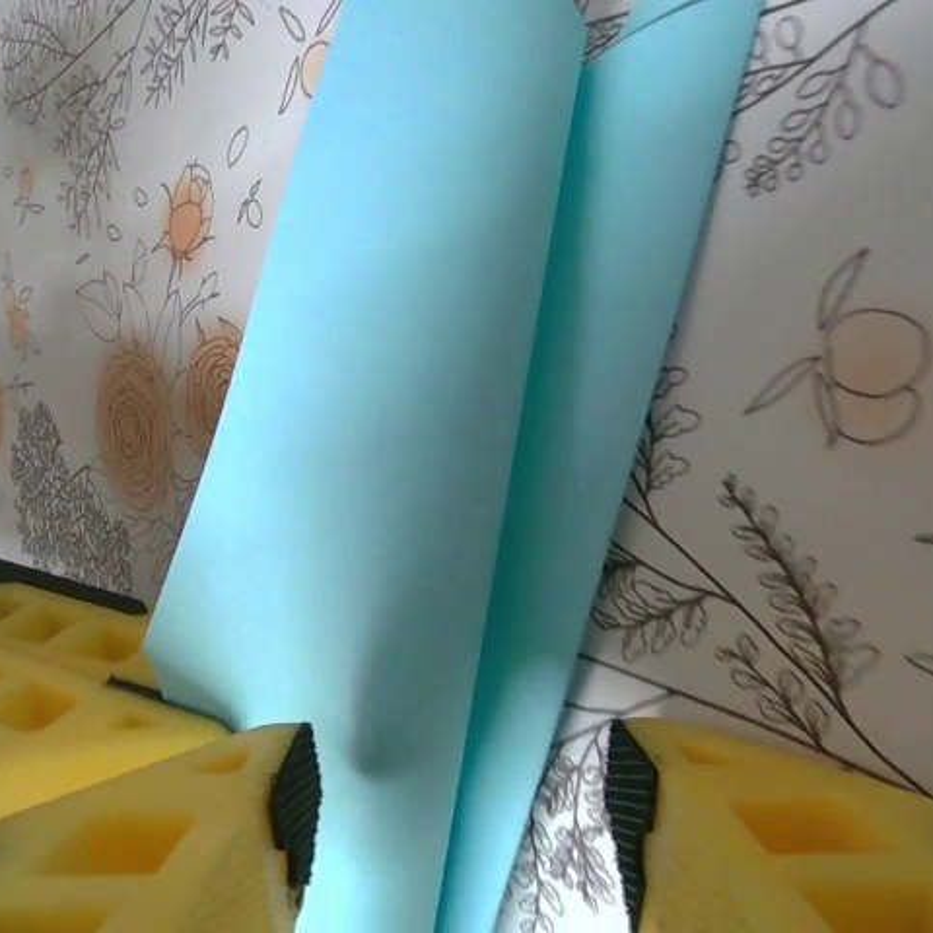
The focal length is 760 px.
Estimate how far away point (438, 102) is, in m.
0.087
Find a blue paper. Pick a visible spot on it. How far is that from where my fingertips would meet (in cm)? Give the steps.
Where the fingertips would meet: at (464, 755), depth ~ 9.3 cm
Blue paper: at (325, 597), depth ~ 10.0 cm
Forward = object depth - fingertip depth = 10.0 - 9.3 = 0.7 cm
Right of the fingertips ~ -1.8 cm
Down from the fingertips ~ -1.8 cm
Straight-line distance = sqrt(forward**2 + right**2 + down**2) = sqrt(0.7**2 + (-1.8)**2 + (-1.8)**2) = 2.6 cm
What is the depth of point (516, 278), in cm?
9.0
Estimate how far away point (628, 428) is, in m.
0.093
